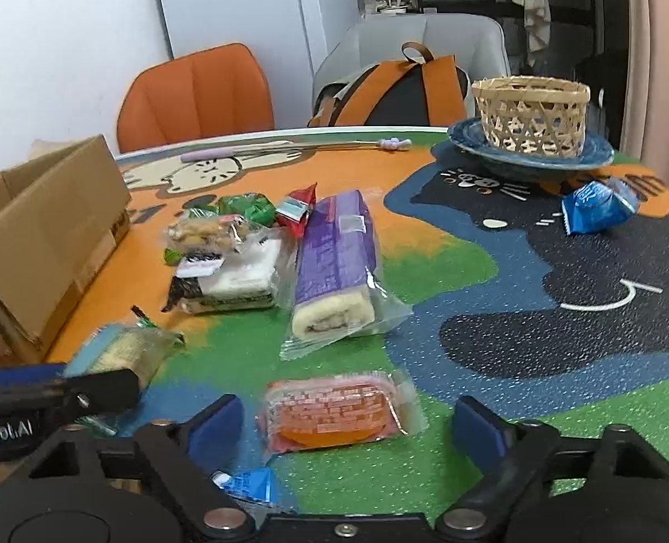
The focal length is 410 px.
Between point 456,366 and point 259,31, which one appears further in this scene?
point 259,31

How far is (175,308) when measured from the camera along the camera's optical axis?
25.0 cm

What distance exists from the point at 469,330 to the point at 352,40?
90.3 cm

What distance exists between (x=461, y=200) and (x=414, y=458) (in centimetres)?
22.4

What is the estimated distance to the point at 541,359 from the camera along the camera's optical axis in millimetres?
173

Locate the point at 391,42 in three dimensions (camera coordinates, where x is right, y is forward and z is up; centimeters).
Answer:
(12.8, 83.8, 53.6)

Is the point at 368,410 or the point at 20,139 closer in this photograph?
the point at 368,410

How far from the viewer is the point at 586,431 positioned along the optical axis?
0.450ft

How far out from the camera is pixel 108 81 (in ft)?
3.25

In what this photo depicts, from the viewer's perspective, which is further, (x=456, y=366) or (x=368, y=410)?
(x=456, y=366)

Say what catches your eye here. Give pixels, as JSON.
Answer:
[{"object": "orange-filled clear packet", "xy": [331, 416]}]

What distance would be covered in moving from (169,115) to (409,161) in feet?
3.20

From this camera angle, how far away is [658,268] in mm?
211

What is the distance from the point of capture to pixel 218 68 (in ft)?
3.50

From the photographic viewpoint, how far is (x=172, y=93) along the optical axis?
1087 mm

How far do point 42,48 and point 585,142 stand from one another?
3.920 ft

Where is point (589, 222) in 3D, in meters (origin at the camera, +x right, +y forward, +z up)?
(0.180, 0.248, 0.038)

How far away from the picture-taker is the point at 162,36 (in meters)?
1.14
